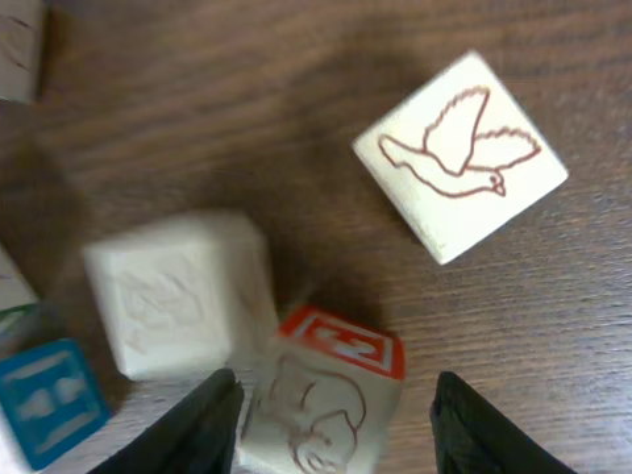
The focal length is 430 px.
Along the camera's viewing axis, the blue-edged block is 12 centimeters out.
